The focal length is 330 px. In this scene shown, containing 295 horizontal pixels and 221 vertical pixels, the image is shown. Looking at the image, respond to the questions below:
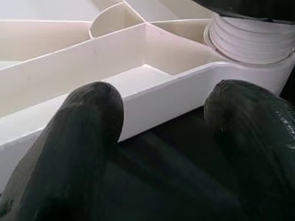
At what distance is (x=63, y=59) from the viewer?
12.3cm

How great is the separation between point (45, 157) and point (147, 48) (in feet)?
0.305

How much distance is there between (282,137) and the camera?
0.063 meters

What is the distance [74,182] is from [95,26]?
0.093m

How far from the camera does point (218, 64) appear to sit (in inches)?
4.80

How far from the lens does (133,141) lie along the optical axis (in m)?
0.133

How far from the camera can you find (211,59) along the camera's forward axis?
5.03 inches

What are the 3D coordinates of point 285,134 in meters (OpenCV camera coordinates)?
(0.026, 0.004, 0.064)

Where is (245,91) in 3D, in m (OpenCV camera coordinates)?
(0.023, -0.005, 0.080)

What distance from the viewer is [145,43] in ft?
0.467

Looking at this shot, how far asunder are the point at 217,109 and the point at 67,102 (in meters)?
0.038

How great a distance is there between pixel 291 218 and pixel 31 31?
0.123m

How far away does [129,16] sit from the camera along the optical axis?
0.147 metres

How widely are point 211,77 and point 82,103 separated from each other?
2.54 inches

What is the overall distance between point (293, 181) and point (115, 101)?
0.145 feet

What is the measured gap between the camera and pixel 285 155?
61mm

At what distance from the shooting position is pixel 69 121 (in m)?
0.069

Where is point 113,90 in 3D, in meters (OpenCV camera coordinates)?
(-0.009, -0.006, 0.089)
